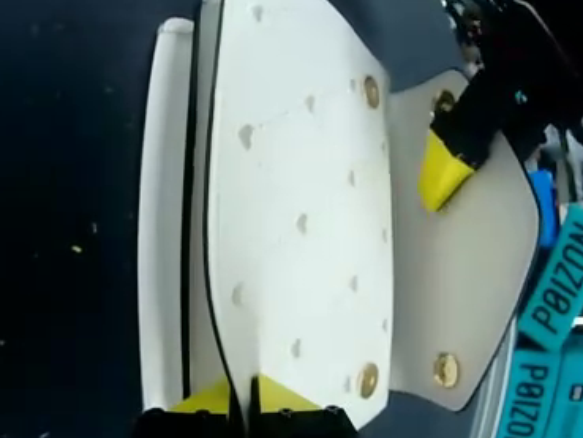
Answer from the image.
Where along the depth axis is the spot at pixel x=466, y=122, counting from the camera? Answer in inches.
5.7
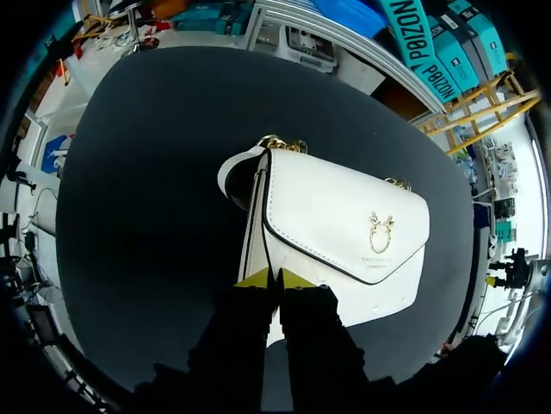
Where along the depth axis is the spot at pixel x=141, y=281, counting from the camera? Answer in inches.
5.0
